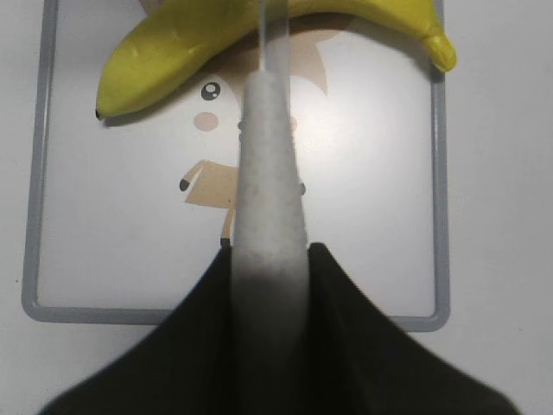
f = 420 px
Quick one: depth of the banana near (200, 39)?
Options: 0.104m | 0.205m
0.205m
Quick one: depth of the surface at (530, 299)?
Options: 0.353m | 0.225m | 0.143m
0.225m
Quick one: depth of the surface at (521, 317)?
Options: 0.114m | 0.224m
0.224m
